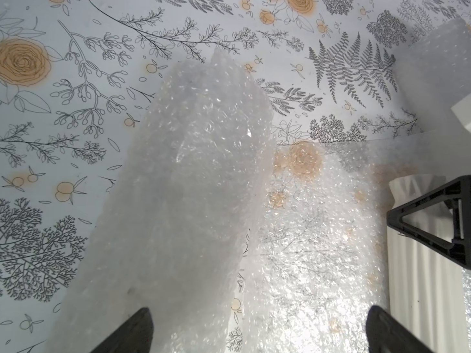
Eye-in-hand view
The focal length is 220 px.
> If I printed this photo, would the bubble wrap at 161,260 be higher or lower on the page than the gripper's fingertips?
higher
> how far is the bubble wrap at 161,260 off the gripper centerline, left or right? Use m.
left 0.050
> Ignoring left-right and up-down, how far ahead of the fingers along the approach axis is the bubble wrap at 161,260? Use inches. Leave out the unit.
1.0
